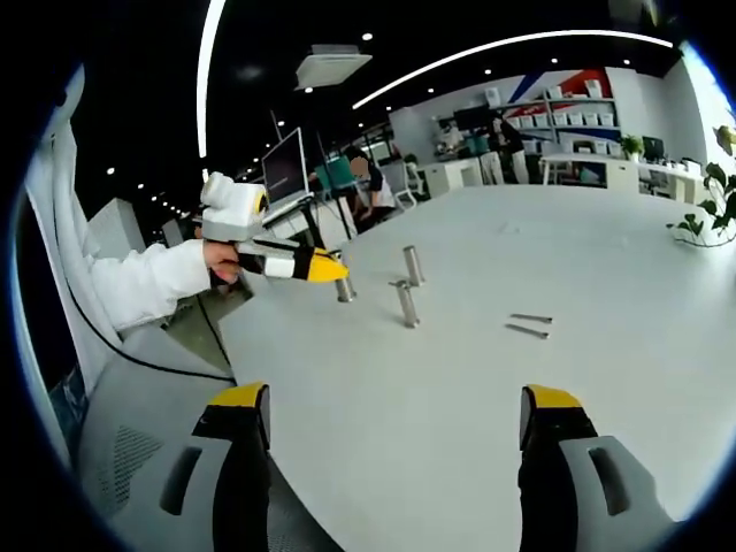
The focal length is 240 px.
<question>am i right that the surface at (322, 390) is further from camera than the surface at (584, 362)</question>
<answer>yes</answer>
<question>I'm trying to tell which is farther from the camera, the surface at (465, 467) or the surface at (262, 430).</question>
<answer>Farther: the surface at (465, 467)</answer>
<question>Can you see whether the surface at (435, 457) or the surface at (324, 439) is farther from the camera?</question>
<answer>I'd go with the surface at (324, 439).</answer>
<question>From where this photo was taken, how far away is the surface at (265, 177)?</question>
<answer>About 0.926 meters.</answer>
